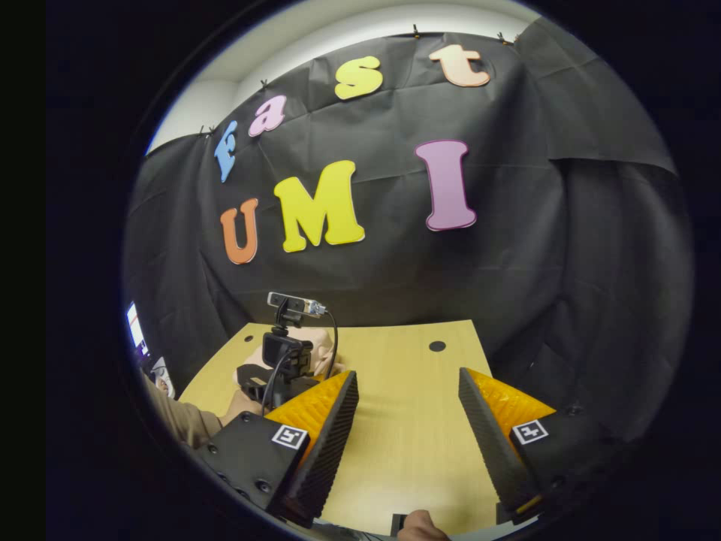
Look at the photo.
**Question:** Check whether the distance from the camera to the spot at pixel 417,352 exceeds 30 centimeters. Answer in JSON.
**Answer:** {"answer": true}

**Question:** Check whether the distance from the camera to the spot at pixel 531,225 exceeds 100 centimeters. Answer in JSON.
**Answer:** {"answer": false}

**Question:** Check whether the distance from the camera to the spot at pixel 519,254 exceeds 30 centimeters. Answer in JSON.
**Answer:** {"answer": true}

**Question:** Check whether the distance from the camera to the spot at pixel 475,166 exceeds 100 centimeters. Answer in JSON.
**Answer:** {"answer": false}

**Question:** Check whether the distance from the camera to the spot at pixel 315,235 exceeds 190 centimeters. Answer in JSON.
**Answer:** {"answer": false}

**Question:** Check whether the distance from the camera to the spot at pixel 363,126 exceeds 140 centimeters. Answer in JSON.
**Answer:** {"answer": false}

